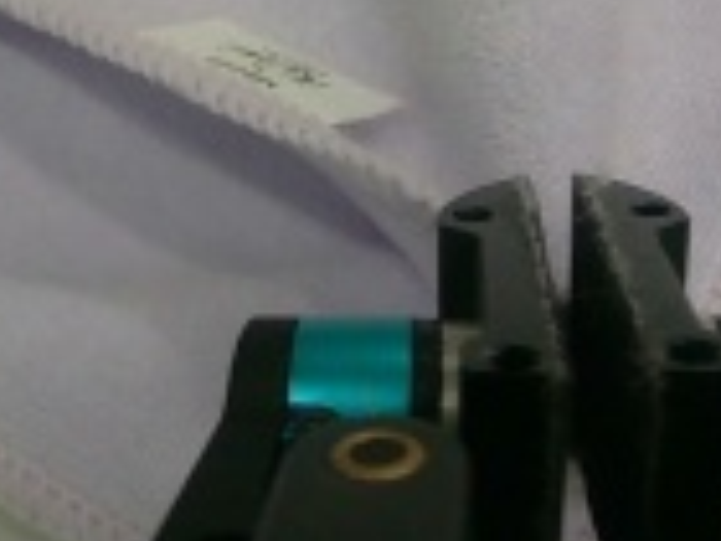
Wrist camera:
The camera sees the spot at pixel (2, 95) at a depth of 15.5 centimeters.
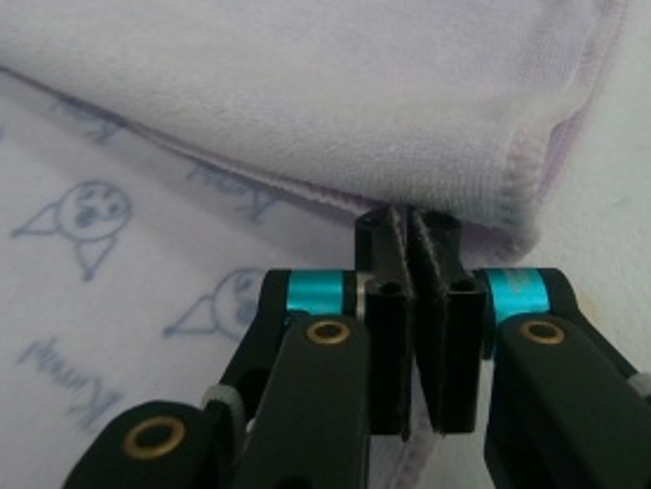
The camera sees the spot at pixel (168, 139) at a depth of 14.7 centimeters.
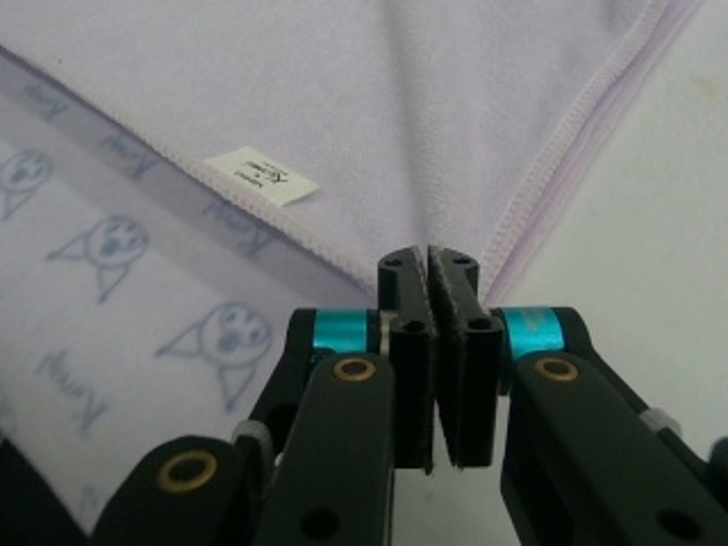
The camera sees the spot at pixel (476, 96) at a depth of 17.2 centimeters.
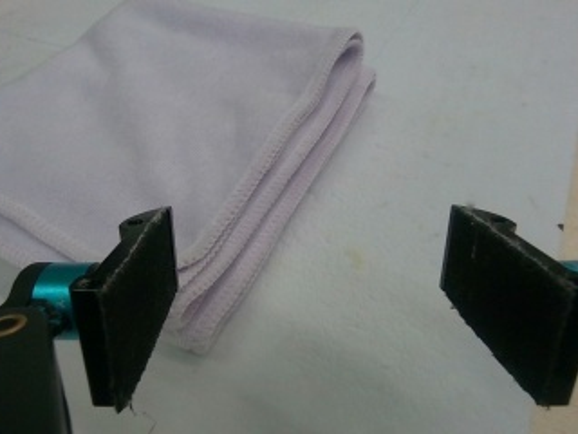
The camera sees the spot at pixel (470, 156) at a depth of 20.4 centimeters.
